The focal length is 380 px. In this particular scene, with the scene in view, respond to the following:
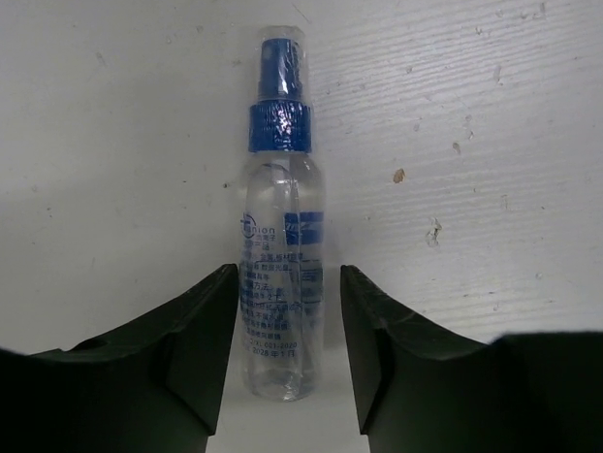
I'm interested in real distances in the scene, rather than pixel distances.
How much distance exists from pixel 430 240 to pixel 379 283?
0.028 meters

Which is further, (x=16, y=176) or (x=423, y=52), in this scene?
(x=16, y=176)

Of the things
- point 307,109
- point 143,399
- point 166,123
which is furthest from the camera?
point 166,123

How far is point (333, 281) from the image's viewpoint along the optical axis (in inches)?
6.32

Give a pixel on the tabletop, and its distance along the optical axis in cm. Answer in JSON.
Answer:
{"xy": [492, 139], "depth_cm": 14.7}

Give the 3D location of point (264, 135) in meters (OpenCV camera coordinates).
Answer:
(-0.013, -0.032, 0.133)

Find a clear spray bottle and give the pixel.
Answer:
(280, 237)

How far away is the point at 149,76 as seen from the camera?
0.514ft

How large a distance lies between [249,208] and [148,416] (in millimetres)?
79

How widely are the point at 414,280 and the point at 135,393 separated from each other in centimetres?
12.2

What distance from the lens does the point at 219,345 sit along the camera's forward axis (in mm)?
120

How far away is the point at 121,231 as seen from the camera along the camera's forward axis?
6.56 inches

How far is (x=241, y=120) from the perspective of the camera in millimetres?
155

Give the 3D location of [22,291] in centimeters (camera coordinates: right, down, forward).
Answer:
(-13.0, 3.0, 17.5)

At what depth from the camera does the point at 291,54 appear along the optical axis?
0.444 ft

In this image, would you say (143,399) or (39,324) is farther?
(39,324)

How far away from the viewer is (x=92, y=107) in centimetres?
16.1

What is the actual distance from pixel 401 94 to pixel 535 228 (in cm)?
7.5

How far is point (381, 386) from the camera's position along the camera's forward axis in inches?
2.85
